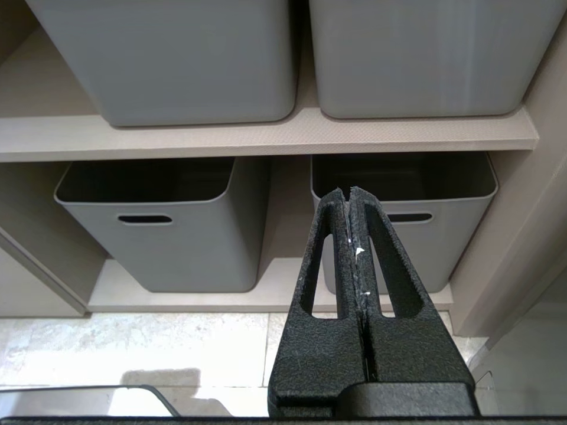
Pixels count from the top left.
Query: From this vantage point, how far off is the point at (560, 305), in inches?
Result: 13.8
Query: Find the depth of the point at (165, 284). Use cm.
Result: 76.7
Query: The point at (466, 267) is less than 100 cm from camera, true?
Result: yes
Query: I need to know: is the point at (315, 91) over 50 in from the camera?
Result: no
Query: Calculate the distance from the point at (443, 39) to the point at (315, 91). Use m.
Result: 0.169
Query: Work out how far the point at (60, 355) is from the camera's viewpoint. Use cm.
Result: 78.2
